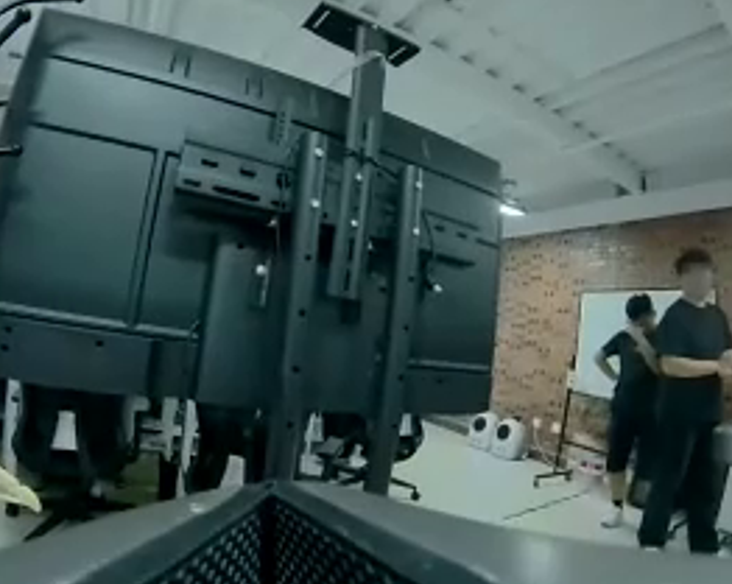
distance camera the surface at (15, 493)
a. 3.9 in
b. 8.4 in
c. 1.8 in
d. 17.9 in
d
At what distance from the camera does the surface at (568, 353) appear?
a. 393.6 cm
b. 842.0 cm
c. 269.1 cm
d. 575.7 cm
a
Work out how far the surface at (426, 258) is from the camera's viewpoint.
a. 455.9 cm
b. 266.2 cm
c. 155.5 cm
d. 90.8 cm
d
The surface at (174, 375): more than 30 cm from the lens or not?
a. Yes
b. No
a
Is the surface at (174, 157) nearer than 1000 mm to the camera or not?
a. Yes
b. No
a
